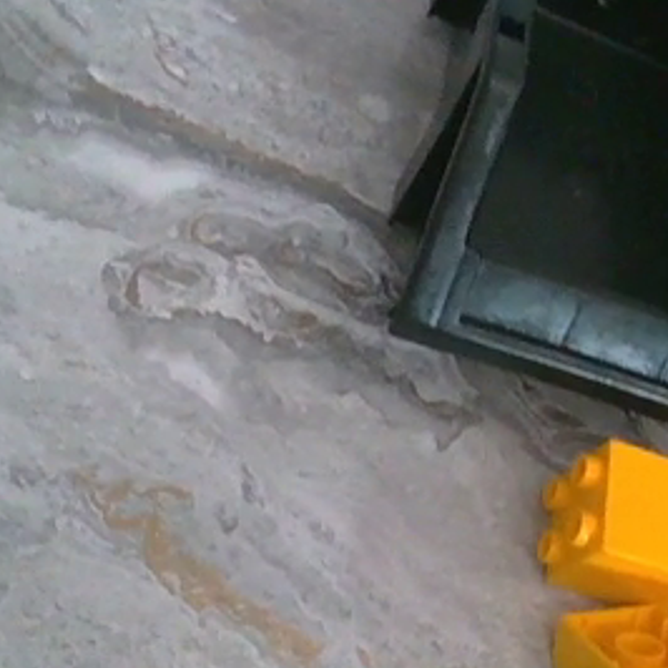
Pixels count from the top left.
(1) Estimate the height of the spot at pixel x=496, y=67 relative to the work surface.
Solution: Around 3.0 inches.
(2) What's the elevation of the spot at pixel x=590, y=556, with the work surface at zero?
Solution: Around 1.0 inches.
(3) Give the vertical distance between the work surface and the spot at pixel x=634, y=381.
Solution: Around 1.3 inches.
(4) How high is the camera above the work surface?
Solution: Around 9.1 inches.
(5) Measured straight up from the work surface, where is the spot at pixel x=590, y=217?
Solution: Around 0.0 inches.
